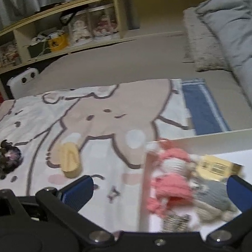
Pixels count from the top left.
Input: Would you say the pink knitted doll located at [171, 177] lies more than 120 millimetres from where the camera is? Format: JSON
Output: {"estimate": true}
Input: What is the distance between the pink knitted doll located at [171, 177] and the grey knitted toy located at [212, 197], measured point to point in mm? Format: JSON
Output: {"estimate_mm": 75}
Input: Is the yellow tag located at [215, 164] farther from the camera than the grey knitted toy located at [212, 197], or is it the other way around? Format: JSON
Output: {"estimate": "yellow tag"}
Input: How far off is the spot at pixel [166, 146] from whoever took this picture in mm? Format: JSON
Output: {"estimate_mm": 358}
Input: Taking the spot at pixel [67, 119] as the closer one, how much farther is the spot at pixel [11, 29] in mm? Format: JSON
Output: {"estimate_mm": 508}
